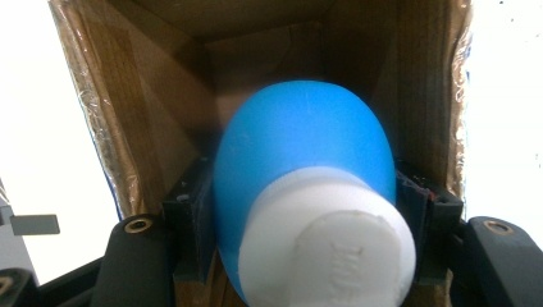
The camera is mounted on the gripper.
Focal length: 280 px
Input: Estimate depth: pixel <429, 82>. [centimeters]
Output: Around 8.2 cm
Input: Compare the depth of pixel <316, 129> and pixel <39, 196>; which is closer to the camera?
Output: Pixel <316, 129>
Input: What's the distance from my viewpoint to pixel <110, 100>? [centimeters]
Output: Around 7.6 cm
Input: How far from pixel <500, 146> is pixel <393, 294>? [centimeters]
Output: Around 26.0 cm
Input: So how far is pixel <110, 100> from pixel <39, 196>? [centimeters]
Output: Around 27.5 cm
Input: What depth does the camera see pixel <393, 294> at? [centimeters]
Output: Around 5.5 cm
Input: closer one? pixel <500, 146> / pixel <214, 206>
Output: Pixel <214, 206>
